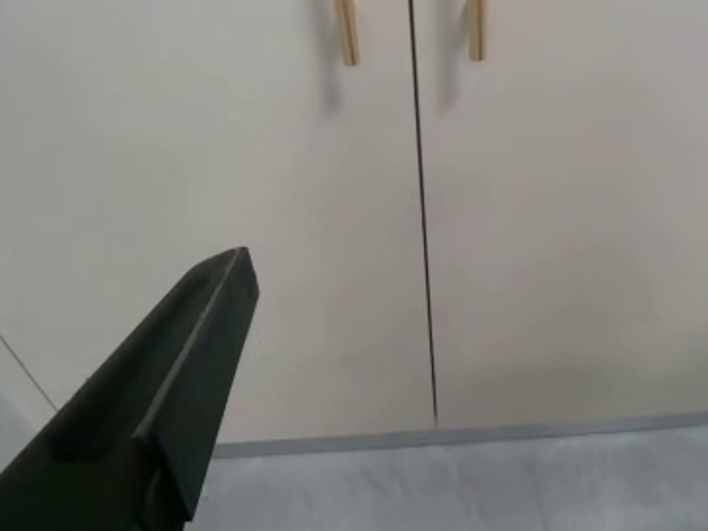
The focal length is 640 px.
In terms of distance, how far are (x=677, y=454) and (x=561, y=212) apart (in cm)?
43.1

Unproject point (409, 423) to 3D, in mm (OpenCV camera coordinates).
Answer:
(58, 166, 665)

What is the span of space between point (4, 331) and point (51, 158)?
0.689 feet

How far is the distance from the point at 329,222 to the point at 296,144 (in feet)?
0.226

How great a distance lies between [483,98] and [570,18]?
0.075 meters

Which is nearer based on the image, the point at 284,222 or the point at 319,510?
the point at 284,222

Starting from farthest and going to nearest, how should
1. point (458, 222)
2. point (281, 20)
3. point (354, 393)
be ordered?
point (354, 393)
point (458, 222)
point (281, 20)

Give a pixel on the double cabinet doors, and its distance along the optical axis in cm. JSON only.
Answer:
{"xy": [605, 189], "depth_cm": 47.4}

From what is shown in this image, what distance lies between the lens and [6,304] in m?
0.581

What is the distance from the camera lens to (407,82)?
425mm

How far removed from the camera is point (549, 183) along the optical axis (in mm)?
474

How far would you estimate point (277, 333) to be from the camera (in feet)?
1.898

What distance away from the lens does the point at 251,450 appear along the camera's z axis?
2.592 ft

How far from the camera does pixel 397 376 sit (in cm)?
61.7

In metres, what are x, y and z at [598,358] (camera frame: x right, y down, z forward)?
(0.240, 0.092, 0.602)

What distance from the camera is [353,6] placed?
14.79 inches

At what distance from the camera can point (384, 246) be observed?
510 mm

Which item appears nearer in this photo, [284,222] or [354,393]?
[284,222]
